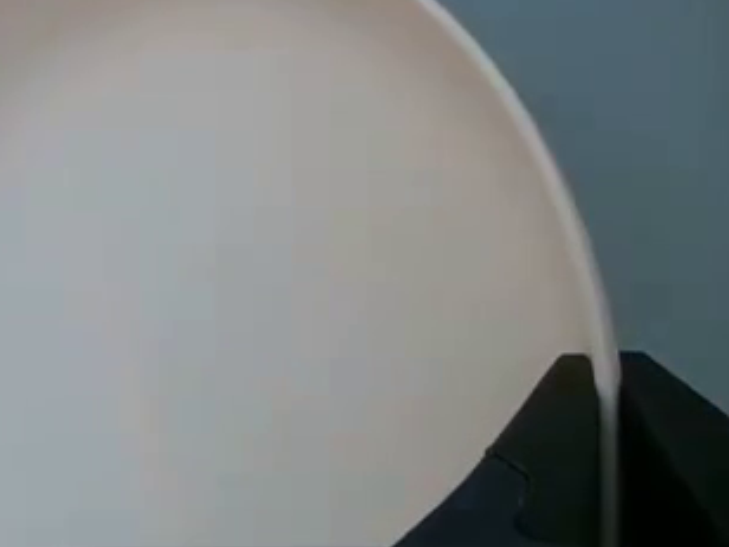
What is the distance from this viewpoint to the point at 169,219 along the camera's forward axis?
15.5cm

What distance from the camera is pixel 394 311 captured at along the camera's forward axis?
0.132 m

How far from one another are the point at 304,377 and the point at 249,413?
1.4 centimetres

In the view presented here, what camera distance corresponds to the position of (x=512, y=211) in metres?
0.121

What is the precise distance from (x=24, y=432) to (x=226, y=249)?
6.0 centimetres

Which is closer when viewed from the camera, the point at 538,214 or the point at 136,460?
the point at 538,214

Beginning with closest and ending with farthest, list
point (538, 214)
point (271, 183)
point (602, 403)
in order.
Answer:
point (602, 403) < point (538, 214) < point (271, 183)

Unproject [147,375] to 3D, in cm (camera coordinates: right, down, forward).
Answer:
(-4.0, 1.9, 15.8)

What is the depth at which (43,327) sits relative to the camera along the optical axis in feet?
0.558

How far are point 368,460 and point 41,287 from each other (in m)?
0.079

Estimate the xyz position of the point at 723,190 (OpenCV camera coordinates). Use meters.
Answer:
(0.085, -0.020, 0.169)

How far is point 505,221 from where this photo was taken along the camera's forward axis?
0.122m

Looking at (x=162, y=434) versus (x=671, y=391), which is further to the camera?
(x=162, y=434)

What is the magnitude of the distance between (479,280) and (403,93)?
0.034 m

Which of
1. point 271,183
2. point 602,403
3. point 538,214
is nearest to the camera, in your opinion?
point 602,403

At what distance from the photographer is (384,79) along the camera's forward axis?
0.432 feet

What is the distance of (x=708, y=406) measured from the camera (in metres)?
0.080

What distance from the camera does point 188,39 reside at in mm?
150

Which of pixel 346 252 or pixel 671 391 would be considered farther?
pixel 346 252

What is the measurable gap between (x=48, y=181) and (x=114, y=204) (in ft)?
0.057

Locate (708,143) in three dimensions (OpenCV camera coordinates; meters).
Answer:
(0.082, -0.031, 0.171)

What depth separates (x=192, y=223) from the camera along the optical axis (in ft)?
0.501

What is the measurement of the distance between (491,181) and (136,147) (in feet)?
0.239
